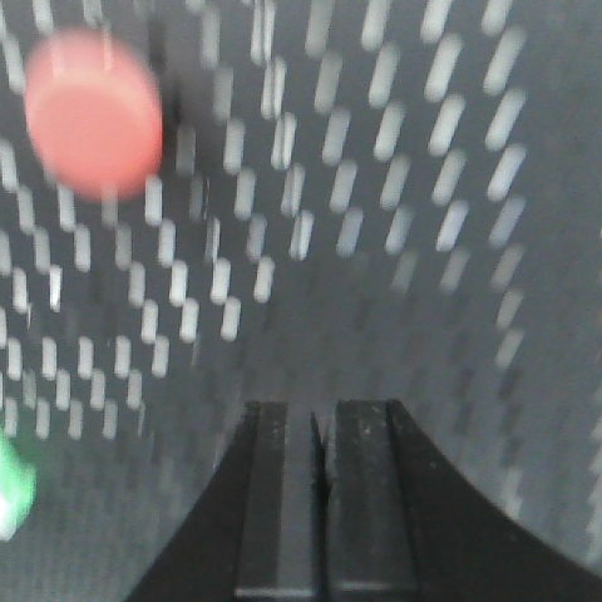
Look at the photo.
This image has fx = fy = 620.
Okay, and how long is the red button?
2.1 inches
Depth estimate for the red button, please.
6.7 inches
